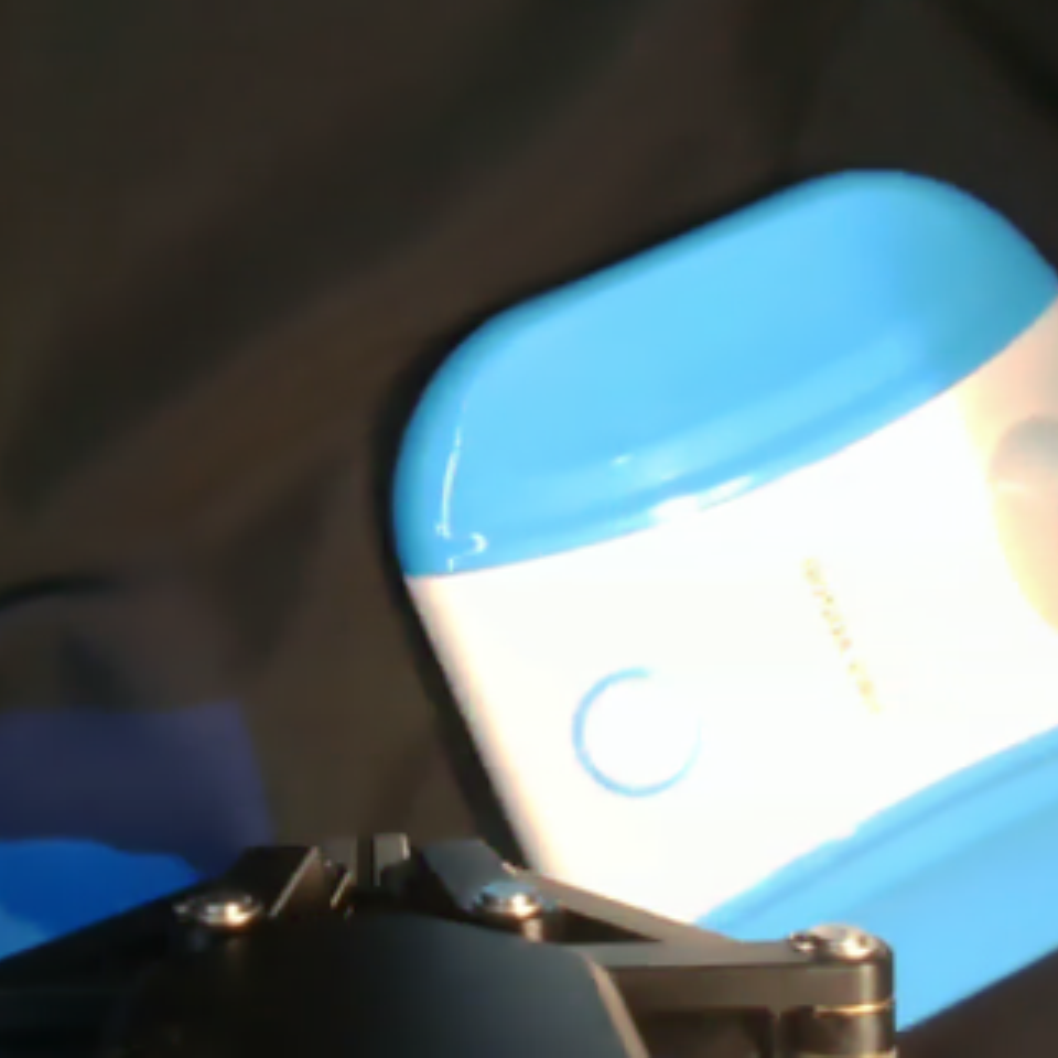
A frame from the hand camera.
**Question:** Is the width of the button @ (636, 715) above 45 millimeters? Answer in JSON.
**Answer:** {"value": false}

